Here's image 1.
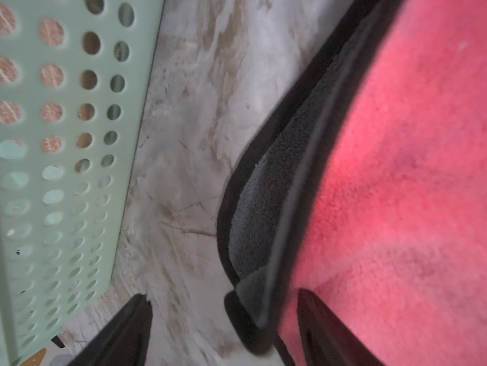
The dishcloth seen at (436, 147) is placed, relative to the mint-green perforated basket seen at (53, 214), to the right in this shot.
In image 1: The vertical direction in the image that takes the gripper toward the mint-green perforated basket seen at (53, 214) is up.
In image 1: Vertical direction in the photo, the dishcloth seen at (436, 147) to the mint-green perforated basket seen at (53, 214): down.
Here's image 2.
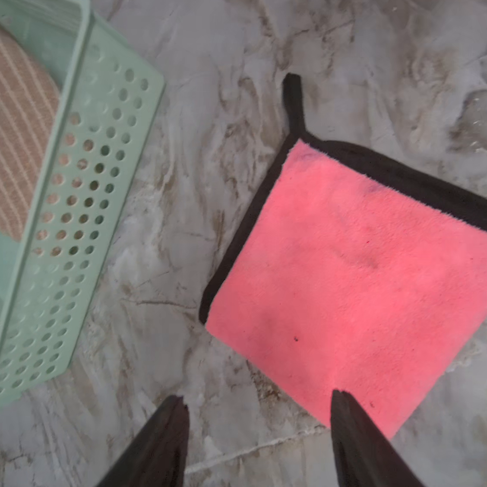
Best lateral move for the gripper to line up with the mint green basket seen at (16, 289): left.
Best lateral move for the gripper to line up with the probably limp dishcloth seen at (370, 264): right.
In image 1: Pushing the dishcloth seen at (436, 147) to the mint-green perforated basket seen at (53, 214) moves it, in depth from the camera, farther
